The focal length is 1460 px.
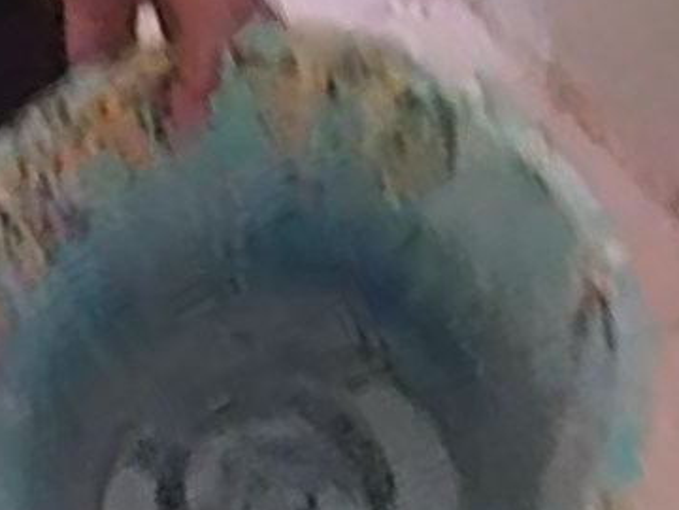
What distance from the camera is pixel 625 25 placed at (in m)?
0.851

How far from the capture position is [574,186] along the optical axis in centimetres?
57.8

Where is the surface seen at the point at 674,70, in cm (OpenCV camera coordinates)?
(19.1, -10.5, 83.6)

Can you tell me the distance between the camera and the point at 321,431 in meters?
0.853

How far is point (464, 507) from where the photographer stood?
2.688ft

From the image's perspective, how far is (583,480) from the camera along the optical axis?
21.80 inches

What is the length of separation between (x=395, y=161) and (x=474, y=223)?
0.045 m

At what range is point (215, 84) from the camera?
23.34 inches

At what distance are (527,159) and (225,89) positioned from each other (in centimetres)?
12.8

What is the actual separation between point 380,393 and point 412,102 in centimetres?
28.3

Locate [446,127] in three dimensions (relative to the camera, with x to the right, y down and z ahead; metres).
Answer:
(0.044, -0.053, 0.609)

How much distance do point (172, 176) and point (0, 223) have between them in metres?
0.106

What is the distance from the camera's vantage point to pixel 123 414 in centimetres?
82.2

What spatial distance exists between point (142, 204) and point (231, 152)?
0.156 ft

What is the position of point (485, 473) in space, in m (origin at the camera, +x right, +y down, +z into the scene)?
(0.083, 0.123, 0.818)

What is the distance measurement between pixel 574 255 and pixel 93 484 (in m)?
0.380

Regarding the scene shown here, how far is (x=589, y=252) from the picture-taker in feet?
1.890

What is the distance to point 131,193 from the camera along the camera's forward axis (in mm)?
657
